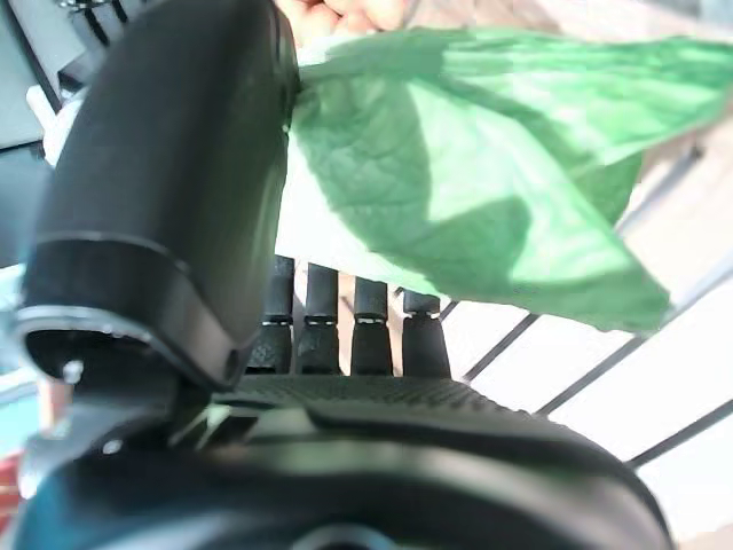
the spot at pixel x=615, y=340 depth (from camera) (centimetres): 32.8
